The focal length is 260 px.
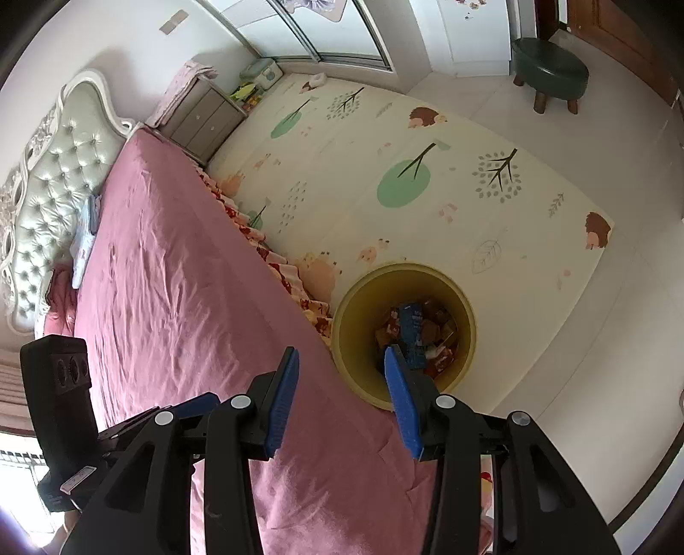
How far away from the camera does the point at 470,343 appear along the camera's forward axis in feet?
1.368

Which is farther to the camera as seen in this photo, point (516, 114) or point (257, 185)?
point (257, 185)

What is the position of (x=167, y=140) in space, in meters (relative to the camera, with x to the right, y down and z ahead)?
(-0.955, -0.812, 1.047)

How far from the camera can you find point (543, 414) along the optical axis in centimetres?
51.2

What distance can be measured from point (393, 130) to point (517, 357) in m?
0.898

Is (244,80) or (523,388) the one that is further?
(244,80)

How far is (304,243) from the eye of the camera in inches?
36.64

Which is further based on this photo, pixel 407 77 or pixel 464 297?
pixel 407 77

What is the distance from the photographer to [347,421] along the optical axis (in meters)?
0.335

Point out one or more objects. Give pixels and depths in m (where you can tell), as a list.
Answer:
- pink bedspread [171, 299]: 0.399 m
- nightstand [200, 119]: 1.142 m
- tufted headboard [55, 170]
- cream play mat [405, 170]: 0.824 m

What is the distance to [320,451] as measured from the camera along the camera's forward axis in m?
0.260

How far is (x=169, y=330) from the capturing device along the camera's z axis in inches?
15.12

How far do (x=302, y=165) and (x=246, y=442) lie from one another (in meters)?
1.117

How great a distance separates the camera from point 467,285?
68.4 cm

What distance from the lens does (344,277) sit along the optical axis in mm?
841

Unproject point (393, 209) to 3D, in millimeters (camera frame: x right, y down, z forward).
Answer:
(174, -251, 818)

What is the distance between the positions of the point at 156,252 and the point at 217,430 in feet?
1.765

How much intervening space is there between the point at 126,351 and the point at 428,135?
3.782 feet
